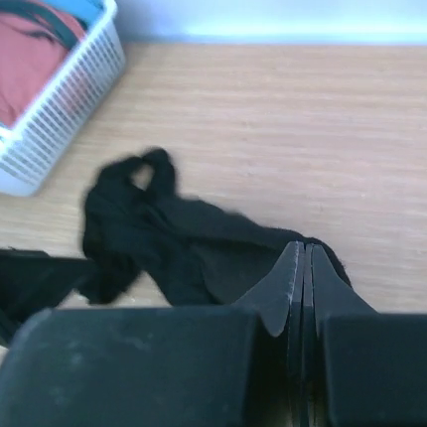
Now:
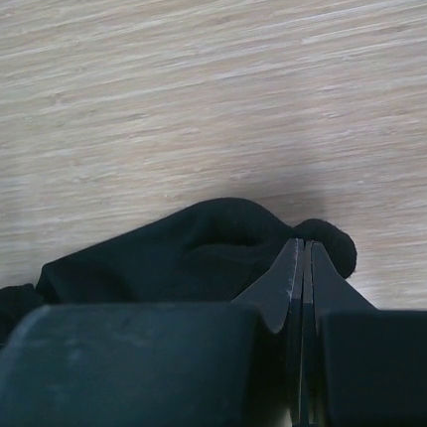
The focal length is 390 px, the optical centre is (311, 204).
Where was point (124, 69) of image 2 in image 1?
[299, 117]
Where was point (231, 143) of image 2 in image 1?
[362, 174]
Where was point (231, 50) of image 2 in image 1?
[373, 122]
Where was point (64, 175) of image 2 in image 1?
[238, 169]
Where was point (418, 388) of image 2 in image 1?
on the gripper
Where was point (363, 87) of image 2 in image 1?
out of view
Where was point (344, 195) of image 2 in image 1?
out of view
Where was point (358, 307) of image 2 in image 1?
on the gripper
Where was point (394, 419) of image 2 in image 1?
on the gripper
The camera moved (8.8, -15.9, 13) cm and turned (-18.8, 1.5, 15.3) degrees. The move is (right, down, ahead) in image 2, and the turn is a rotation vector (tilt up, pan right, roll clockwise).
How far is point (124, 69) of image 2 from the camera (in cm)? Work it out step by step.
Match in image 1: (299, 117)
Lens distortion: small
Without the rotation = (299, 117) rotated by (18.8, -1.5, -15.3) degrees = (242, -23)
Disparity in x = 242 - 124 = 118 px
Pixels from centre = 242 - 311 = -69 px
Depth = (focal length * move right - pixels from centre * move ahead) / disparity = (390 * 8.8 - (-69) * 13) / 118 = (3432 - (-897)) / 118 = 4329 / 118 = 36.7 cm
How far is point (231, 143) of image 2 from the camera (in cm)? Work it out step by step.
Match in image 1: (362, 174)
Lens distortion: small
Without the rotation = (362, 174) rotated by (18.8, -1.5, -15.3) degrees = (327, 26)
Disparity in y = 26 - 143 = -117 px
Pixels from centre = 26 - 204 = -178 px
Depth = (focal length * move down - pixels from centre * move ahead) / disparity = (390 * (-15.9) - (-178) * 13) / (-117) = (-6201 - (-2314)) / (-117) = -3887 / (-117) = 33.2 cm
